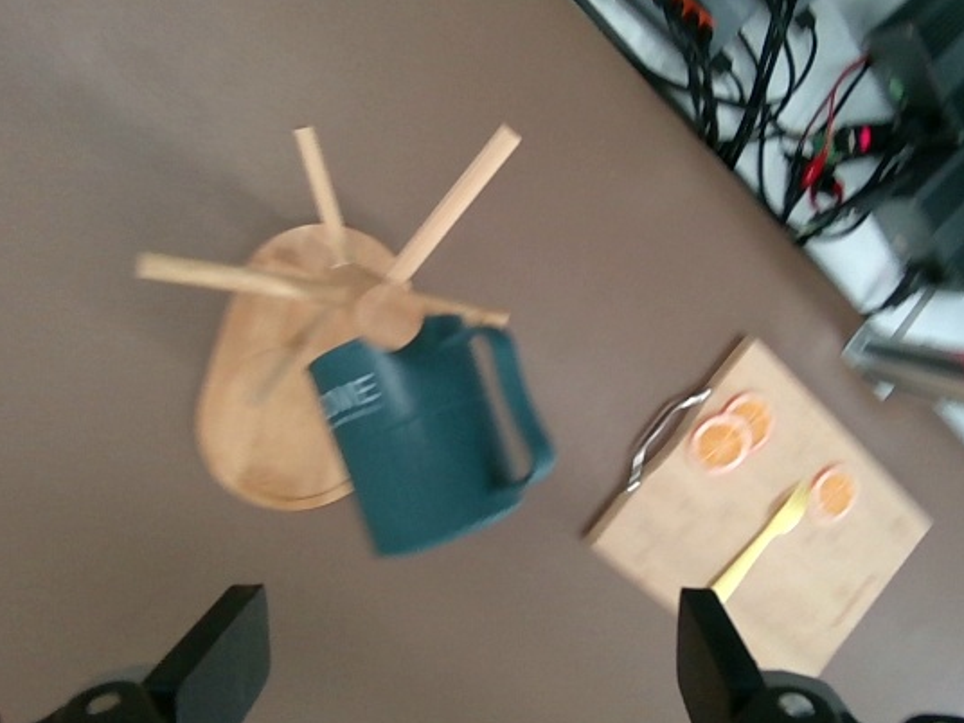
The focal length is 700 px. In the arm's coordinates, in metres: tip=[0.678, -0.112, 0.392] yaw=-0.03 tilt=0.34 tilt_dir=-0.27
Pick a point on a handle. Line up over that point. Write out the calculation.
Handle: at (497, 339)
Spot straight below the gripper: (382, 458)
Error right in the image ≈ 0.055 m
Error up in the image ≈ 0.049 m
Image right, in the arm's axes = (cos(yaw), sin(yaw)) = (cos(-0.03), sin(-0.03)) = (1.000, -0.030)
Image up, in the arm's axes = (-sin(yaw), cos(yaw)) = (0.030, 1.000)
Move = error right × image right + error up × image up = 0.055 × (1.000, -0.030) + 0.049 × (0.030, 1.000) = (0.056, 0.047) m
Goal = tip + move = (0.678, -0.112) + (0.056, 0.047) = (0.734, -0.065) m
Distance to move = √(0.056² + 0.047²) = 0.073 m
Lined up already (within 0.02 m)? 0.073 ≥ 0.02, so no
